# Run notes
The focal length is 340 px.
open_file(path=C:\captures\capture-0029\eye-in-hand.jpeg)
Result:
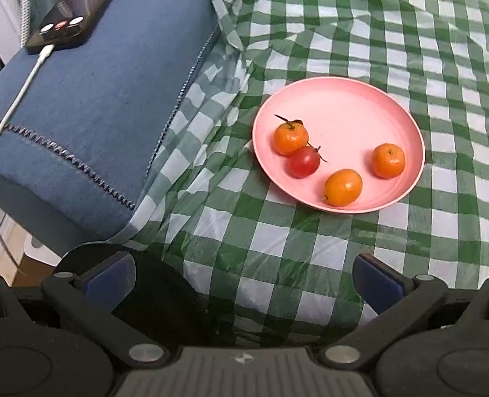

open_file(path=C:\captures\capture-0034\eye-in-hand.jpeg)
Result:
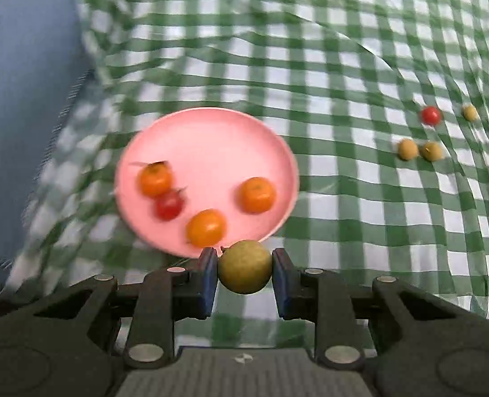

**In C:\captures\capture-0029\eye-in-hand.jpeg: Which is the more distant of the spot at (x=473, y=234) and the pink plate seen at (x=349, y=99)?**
pink plate seen at (x=349, y=99)

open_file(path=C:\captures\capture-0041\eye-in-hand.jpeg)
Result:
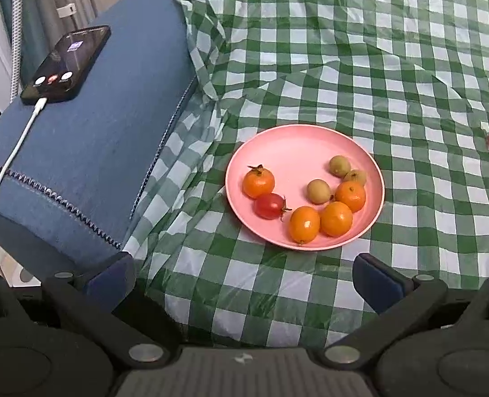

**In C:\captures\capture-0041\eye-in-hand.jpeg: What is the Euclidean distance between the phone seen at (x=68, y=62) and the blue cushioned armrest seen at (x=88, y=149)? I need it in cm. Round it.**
13

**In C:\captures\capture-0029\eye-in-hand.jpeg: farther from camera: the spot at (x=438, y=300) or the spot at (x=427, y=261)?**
spot at (x=427, y=261)

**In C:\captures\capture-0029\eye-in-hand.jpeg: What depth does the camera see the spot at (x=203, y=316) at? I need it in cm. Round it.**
30

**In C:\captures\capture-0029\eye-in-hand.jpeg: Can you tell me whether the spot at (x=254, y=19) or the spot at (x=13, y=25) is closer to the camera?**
spot at (x=254, y=19)

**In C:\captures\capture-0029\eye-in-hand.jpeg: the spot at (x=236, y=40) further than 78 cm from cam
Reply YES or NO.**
NO.

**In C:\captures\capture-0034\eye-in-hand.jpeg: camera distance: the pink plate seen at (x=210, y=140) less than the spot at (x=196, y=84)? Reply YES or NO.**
YES.

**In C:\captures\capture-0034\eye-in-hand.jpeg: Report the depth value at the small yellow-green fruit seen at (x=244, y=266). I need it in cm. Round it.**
13

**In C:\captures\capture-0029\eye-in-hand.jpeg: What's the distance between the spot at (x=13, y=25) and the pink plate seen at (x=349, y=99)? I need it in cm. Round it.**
101

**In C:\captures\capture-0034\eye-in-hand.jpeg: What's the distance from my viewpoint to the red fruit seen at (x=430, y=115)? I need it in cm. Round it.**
44

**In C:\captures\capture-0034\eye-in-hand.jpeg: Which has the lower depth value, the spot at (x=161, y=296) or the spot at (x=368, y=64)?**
spot at (x=161, y=296)

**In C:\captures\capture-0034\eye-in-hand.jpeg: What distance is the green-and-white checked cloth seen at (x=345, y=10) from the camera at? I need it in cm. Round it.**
53

